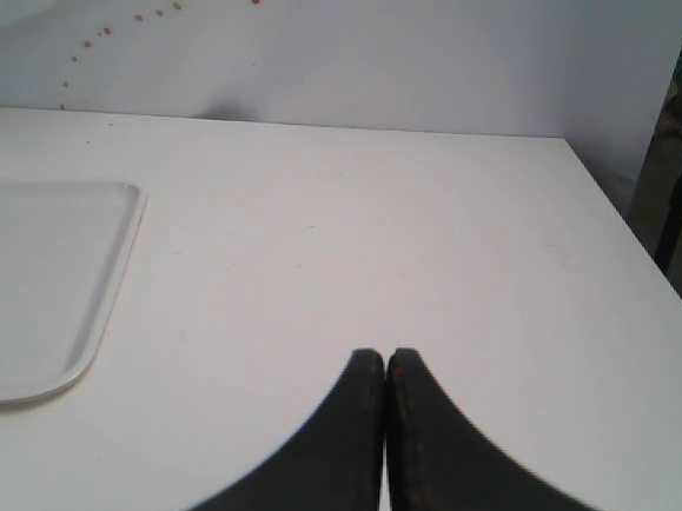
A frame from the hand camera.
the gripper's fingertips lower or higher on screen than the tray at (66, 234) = lower
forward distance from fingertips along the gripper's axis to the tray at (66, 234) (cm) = 32.8
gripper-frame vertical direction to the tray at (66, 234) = down
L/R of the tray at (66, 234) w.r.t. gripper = left
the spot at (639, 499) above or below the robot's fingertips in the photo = below
